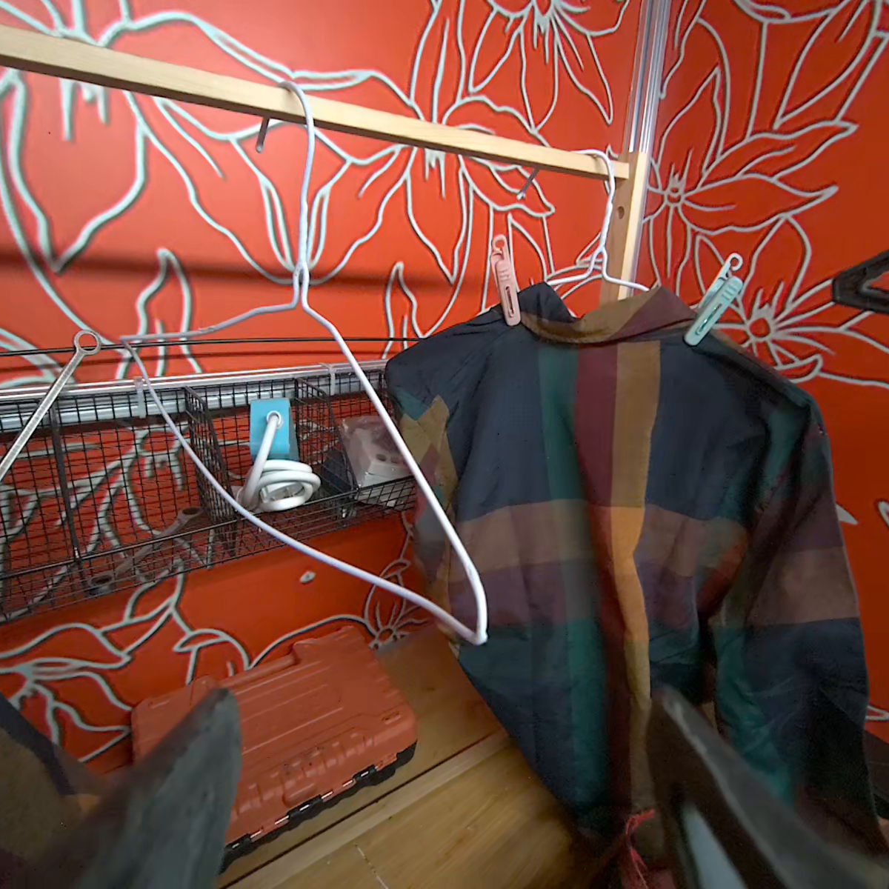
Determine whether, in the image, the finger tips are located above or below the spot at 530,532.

Below

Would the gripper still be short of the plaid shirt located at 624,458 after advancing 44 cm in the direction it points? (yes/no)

No

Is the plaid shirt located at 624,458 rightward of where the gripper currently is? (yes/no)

Yes

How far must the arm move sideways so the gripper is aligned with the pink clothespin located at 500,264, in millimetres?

44 mm to the right

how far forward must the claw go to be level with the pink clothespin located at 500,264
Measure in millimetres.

About 360 mm

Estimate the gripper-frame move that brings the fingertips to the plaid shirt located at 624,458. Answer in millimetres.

149 mm to the right, then 121 mm down, then 302 mm forward

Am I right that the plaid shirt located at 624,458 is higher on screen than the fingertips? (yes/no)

Yes

